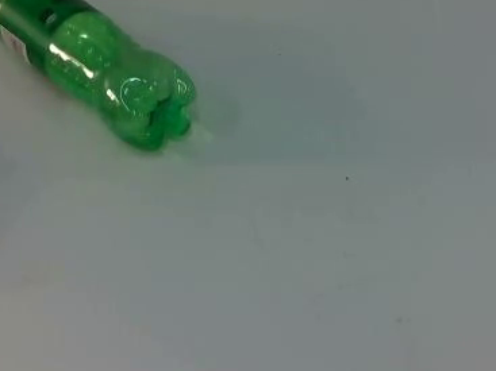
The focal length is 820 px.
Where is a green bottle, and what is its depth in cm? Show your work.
Position in the image: (141, 92)
Edges: (52, 81), (100, 12)
Span in pixels = sqrt((100 - 52)**2 + (81 - 12)**2) = 84 px
Actual span ~ 5.7 cm
Distance from the camera = focal length * actual span / span in pixels = 820 * 5.7 / 84 = 55.6 cm
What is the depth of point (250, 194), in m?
0.53
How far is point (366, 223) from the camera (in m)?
0.51
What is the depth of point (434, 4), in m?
0.65
